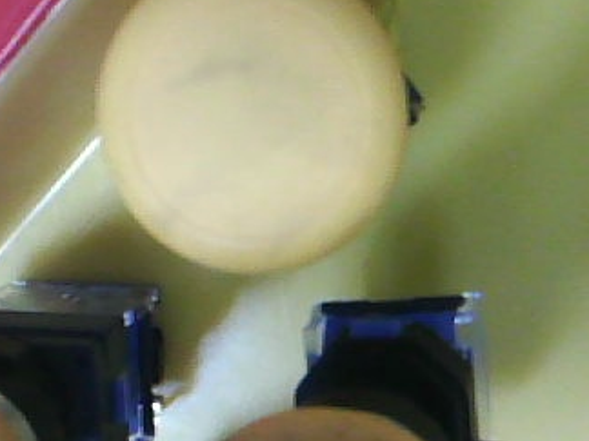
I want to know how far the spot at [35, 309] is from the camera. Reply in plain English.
The spot at [35, 309] appears at a camera distance of 17.4 cm.

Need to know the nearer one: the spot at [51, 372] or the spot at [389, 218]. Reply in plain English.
Out of the spot at [51, 372] and the spot at [389, 218], closest to the camera is the spot at [51, 372].

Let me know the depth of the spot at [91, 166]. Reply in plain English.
The range from the camera to the spot at [91, 166] is 19.1 cm.

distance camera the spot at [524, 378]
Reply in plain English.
The distance from the camera to the spot at [524, 378] is 18.7 cm.

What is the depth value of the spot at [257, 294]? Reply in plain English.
Measured from the camera, the spot at [257, 294] is 19.1 cm away.

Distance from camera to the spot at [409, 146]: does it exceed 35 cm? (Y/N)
N.

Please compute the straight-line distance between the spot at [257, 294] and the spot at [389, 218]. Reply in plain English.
The straight-line distance between the spot at [257, 294] and the spot at [389, 218] is 3.3 cm.

